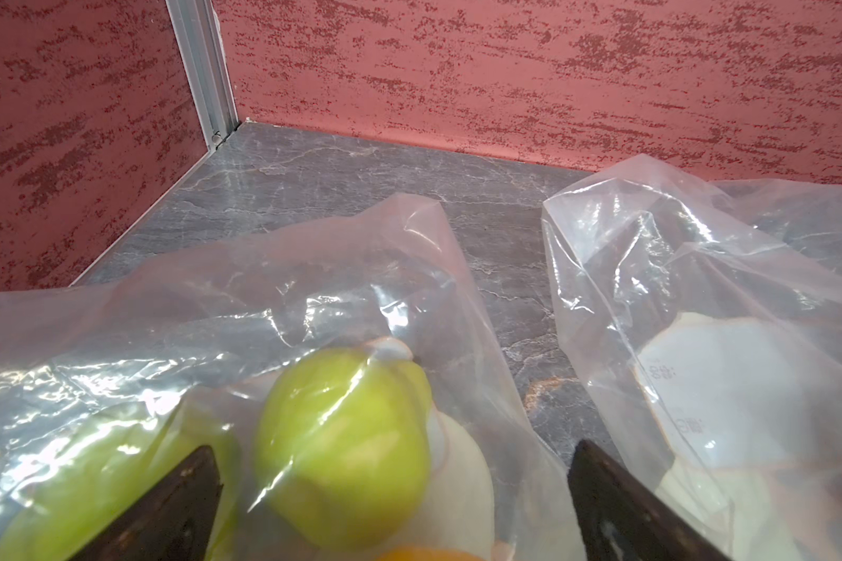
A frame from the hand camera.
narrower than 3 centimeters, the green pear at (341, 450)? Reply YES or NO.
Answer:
NO
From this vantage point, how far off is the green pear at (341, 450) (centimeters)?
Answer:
Close to 12.8 centimeters.
